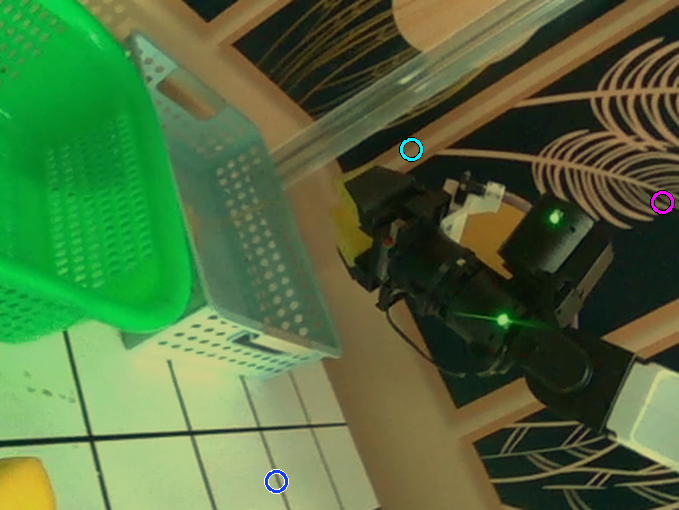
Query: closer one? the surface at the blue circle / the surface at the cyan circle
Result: The surface at the blue circle.
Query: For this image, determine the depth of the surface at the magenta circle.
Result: 28.3 inches.
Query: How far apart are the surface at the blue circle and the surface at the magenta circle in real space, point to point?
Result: 20.6 inches.
